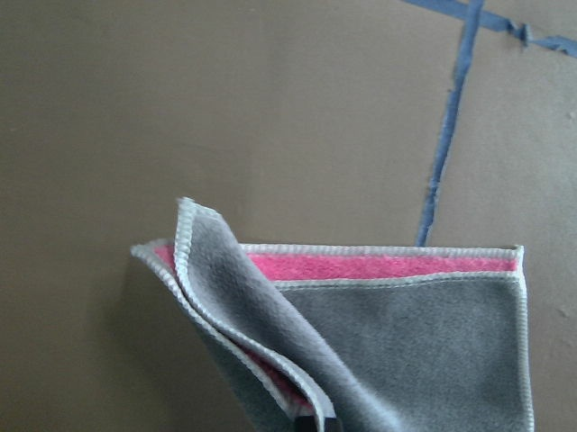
Operator: Let me know whether the surface at (480, 194) is farther from the camera than 0.4m. Yes or no?
Robot: no
Operator: Work out how far the surface at (350, 325) is from the camera's viewpoint. No need to be exact.
Robot: 0.24m
Operator: Find the distance between the surface at (5, 157) and the camera. No need to be exact.
Robot: 0.22m
Operator: What's the z-distance of the surface at (54, 163) from the camera? No need to be exact.
Robot: 0.22m
Operator: closest to cam between the surface at (207, 381) and the surface at (261, 314)?
Robot: the surface at (261, 314)
Operator: Give me the depth of the surface at (350, 157). No need to be exact.
Robot: 0.25m
